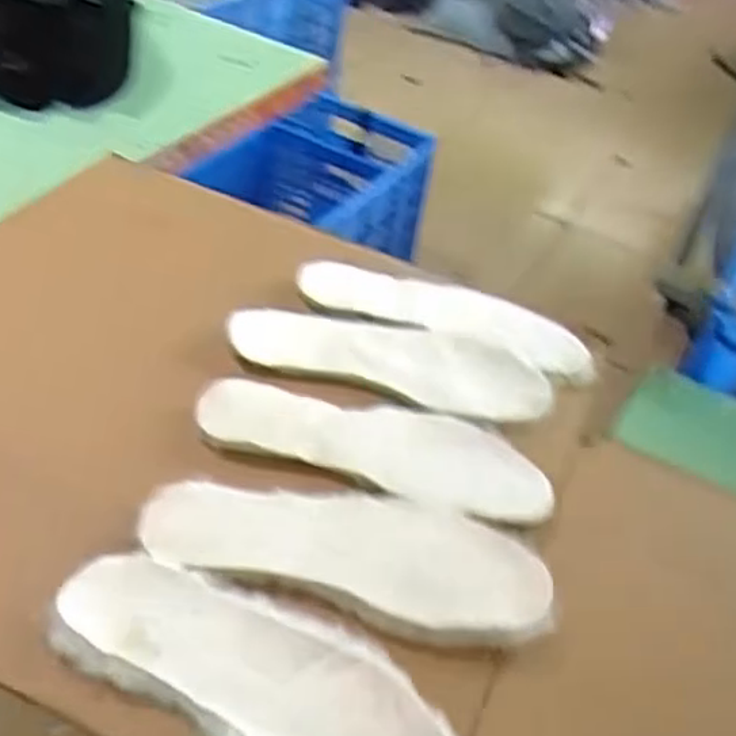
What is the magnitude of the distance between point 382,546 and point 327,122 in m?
1.42

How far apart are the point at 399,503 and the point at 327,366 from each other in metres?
0.16

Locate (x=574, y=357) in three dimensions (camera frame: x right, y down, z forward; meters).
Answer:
(0.191, -0.010, 0.784)

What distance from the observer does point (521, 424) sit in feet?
2.34

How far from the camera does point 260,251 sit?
84.6cm

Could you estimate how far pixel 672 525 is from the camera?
0.65 m

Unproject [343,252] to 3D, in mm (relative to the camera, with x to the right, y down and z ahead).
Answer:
(-25, -117, 868)

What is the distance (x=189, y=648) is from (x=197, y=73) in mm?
980

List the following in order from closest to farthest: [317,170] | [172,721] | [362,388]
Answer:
[172,721], [362,388], [317,170]

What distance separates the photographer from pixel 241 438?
0.67m

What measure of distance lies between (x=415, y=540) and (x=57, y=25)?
0.72 metres

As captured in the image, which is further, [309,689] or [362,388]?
[362,388]

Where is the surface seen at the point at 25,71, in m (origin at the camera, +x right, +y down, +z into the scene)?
(-0.389, -0.337, 0.978)

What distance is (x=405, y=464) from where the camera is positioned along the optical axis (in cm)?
65.6

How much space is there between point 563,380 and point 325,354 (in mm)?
216

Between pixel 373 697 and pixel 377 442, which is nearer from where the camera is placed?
pixel 373 697

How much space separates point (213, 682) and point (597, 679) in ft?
0.82

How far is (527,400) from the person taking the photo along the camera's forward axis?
28.83 inches

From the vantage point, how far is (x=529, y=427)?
71.4 cm

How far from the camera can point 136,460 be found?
62.7cm

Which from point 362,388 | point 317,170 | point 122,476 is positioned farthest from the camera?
point 317,170

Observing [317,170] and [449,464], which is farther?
[317,170]

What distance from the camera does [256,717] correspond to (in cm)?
49.6
